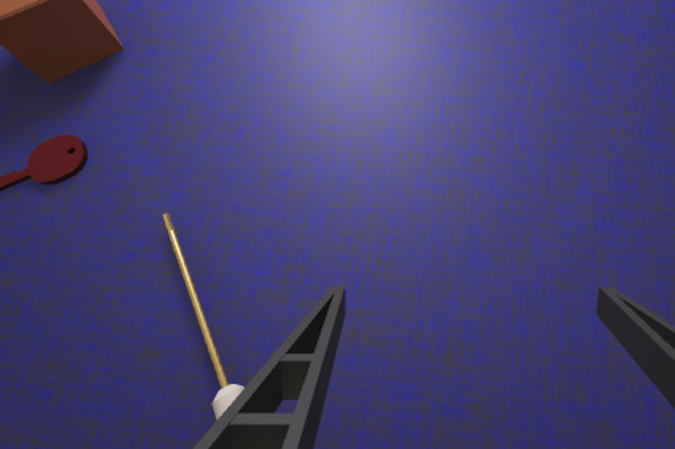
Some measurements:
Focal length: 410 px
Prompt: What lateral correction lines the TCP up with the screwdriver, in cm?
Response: 10.0 cm left

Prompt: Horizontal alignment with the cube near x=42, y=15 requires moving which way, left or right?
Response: Left

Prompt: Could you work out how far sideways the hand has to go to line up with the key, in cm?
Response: 20.2 cm left

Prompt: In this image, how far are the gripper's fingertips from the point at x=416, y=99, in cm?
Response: 14.4 cm

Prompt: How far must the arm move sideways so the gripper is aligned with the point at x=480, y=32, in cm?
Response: 3.0 cm right

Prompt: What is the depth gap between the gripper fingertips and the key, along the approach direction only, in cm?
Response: 10.8 cm

